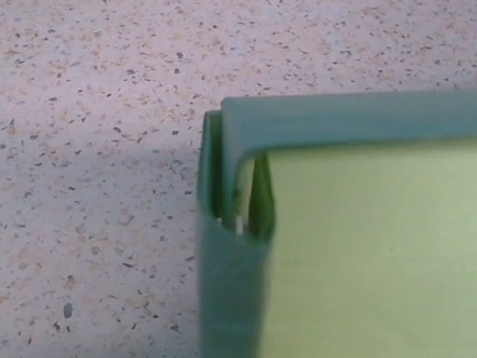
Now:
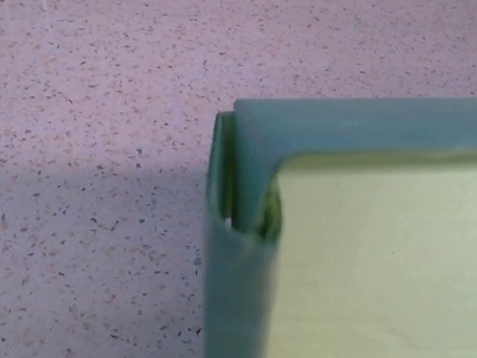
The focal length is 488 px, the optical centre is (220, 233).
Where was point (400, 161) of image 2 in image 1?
moved
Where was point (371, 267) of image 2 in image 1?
moved
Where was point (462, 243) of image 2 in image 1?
moved
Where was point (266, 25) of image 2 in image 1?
out of view
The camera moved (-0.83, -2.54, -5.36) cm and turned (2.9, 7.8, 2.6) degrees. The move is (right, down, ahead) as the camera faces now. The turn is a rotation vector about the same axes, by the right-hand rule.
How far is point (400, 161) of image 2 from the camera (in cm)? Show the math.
Same point in image 1: it moved, so can't triangulate
Depth by eye ≈ 7.1 cm
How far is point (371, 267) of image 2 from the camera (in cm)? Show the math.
Same point in image 1: it moved, so can't triangulate
Depth by eye ≈ 7.9 cm
